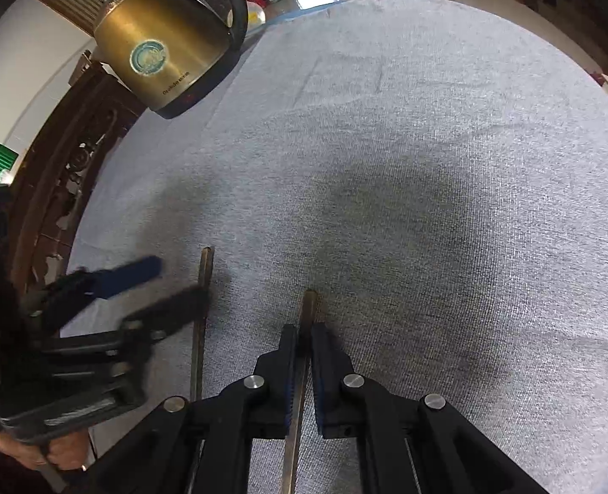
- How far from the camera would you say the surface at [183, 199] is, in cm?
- About 23.2 centimetres
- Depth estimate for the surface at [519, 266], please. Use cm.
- About 10.0 centimetres
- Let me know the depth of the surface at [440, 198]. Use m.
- About 0.130 metres
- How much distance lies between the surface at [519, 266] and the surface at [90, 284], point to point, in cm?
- About 27.0 centimetres
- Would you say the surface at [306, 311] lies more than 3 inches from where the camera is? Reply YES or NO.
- YES
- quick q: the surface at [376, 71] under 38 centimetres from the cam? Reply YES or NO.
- YES
